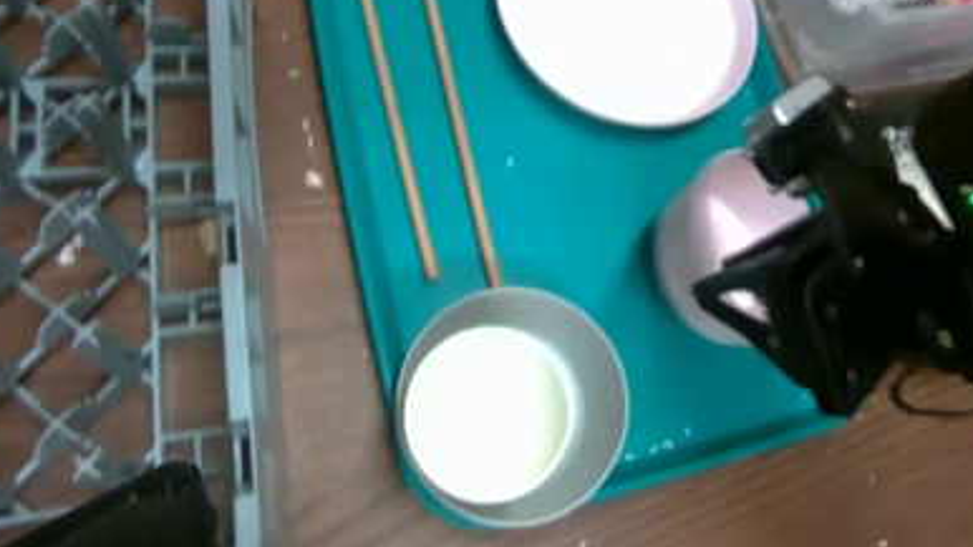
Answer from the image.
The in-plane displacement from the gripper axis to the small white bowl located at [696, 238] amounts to 5 cm to the right and 14 cm down.
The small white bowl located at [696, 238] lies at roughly 47 cm from the camera.
